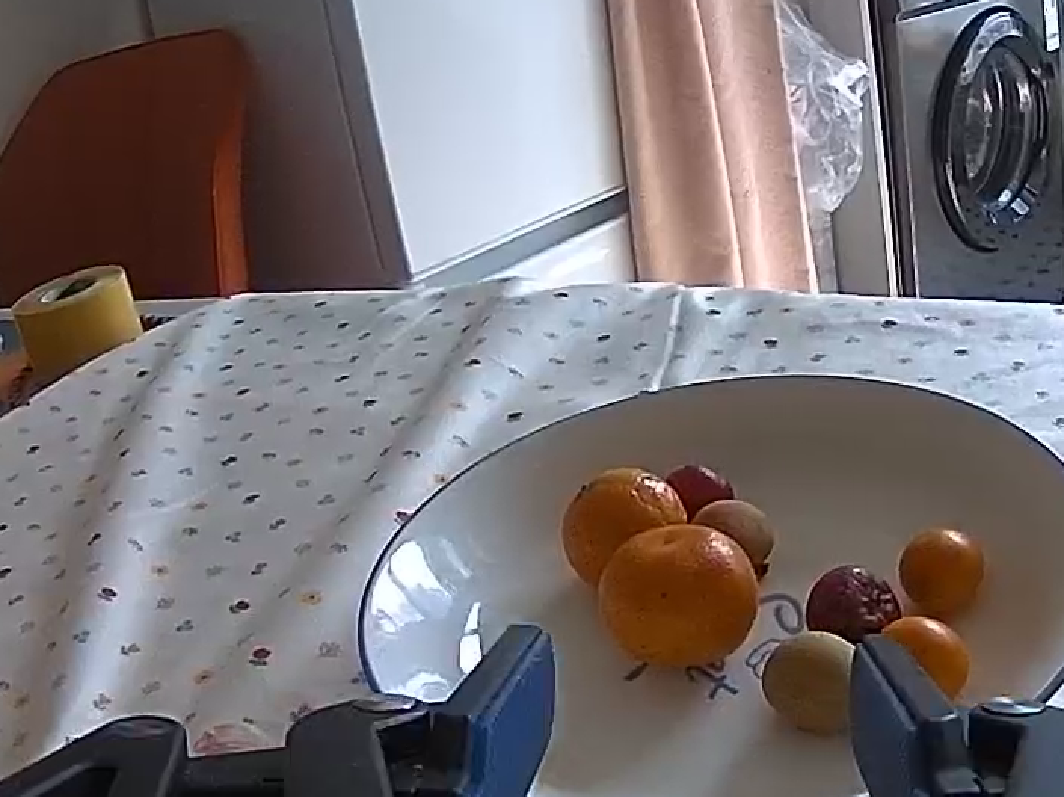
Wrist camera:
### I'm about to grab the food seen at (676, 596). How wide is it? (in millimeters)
45

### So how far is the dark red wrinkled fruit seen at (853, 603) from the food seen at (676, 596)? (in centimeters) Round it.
5

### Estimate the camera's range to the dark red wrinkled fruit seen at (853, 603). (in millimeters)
300

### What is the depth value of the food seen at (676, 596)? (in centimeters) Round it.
30

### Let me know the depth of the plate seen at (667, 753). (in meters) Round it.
0.29

